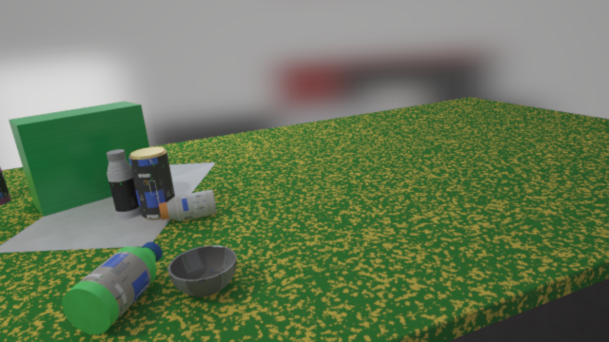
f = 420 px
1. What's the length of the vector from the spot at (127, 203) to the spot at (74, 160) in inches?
7 inches
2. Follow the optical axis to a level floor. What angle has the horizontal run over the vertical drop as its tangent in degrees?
71°
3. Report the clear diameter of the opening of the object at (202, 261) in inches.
3 inches
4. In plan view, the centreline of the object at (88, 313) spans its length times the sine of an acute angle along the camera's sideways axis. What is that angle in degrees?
14°
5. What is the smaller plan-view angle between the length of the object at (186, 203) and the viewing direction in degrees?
72°
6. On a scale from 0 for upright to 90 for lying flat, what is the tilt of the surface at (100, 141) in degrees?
0°
